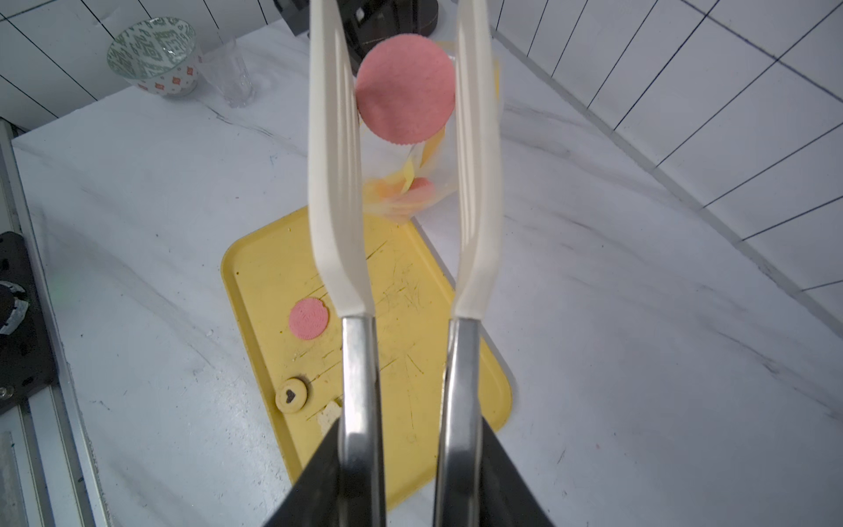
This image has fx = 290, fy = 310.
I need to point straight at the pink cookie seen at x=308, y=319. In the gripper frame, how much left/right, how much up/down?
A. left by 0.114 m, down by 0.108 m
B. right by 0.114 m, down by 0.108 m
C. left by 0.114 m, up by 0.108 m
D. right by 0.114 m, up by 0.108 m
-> A.
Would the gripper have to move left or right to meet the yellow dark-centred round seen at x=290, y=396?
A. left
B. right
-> A.
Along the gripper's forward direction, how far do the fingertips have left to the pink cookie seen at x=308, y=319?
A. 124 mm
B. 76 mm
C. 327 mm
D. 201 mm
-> D.
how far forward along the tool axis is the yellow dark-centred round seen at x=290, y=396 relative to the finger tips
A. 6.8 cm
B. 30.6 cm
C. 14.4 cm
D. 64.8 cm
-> C.
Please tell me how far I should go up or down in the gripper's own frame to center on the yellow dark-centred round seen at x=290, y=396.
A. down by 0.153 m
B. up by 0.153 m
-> A.
